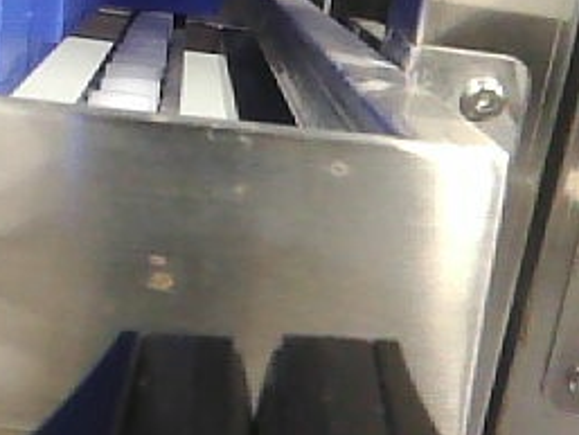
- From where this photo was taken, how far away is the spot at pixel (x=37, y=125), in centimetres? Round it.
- 21cm
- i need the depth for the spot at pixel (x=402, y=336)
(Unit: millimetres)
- 223mm
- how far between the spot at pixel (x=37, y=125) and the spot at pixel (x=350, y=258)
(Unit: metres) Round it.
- 0.07m
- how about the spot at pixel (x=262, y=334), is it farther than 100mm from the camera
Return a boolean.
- true
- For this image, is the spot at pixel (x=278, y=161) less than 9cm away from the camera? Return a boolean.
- false
